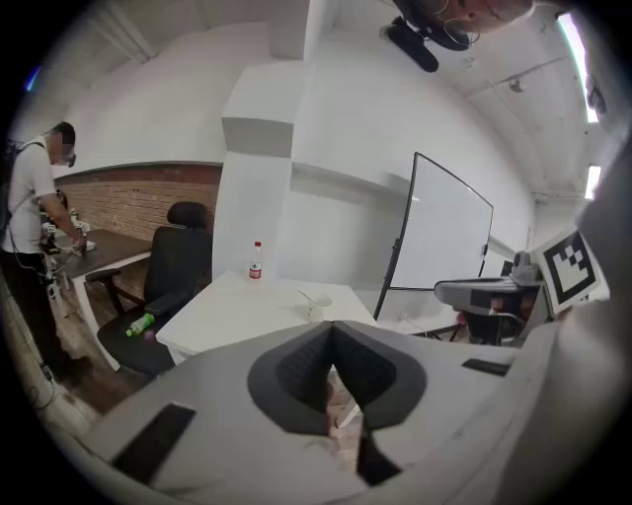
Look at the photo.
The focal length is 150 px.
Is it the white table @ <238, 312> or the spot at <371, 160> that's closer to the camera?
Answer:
white table @ <238, 312>
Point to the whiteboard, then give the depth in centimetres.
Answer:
<440, 247>, 91 cm
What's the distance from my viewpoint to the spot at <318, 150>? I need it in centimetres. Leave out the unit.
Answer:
84
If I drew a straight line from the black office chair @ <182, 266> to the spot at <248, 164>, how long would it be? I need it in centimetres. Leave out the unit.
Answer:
80
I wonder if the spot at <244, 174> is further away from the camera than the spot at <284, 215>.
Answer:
Nope
